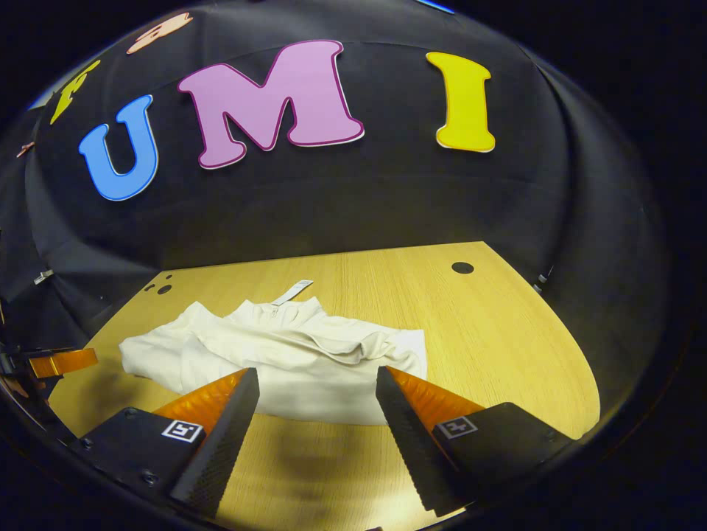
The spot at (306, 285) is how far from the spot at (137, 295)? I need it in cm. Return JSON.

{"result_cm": 61.7}

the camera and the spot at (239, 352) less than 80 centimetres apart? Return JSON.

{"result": true}

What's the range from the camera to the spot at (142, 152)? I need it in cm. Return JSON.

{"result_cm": 31.0}

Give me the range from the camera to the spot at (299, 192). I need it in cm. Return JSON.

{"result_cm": 50.8}

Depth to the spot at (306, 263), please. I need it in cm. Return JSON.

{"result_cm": 63.9}

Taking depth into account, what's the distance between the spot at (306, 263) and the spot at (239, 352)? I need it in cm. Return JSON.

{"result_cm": 35.4}

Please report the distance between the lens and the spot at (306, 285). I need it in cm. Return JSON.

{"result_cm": 54.0}

